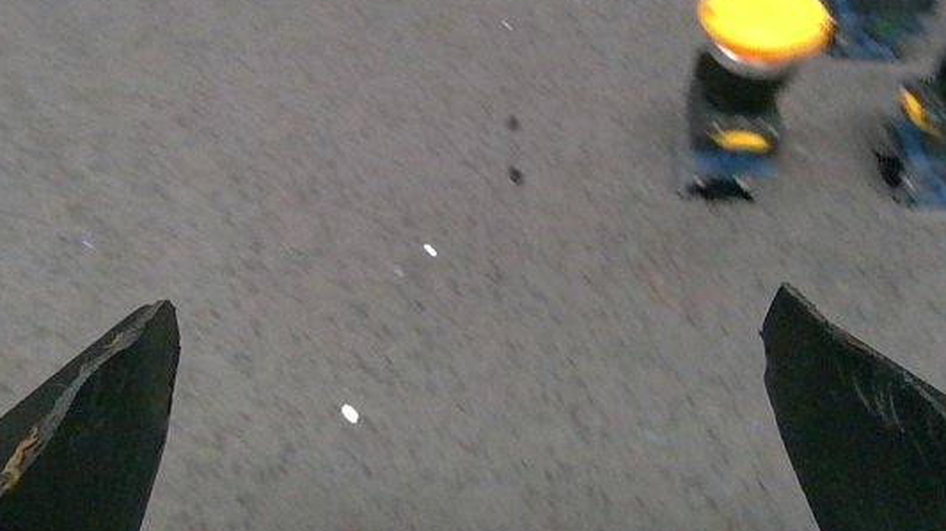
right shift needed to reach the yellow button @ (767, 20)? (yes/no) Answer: Yes
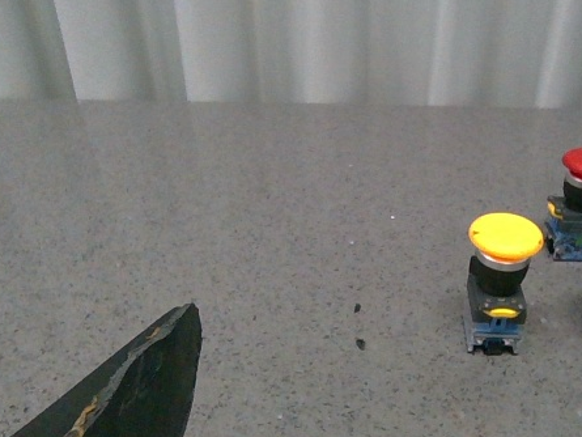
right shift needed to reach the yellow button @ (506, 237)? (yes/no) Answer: Yes
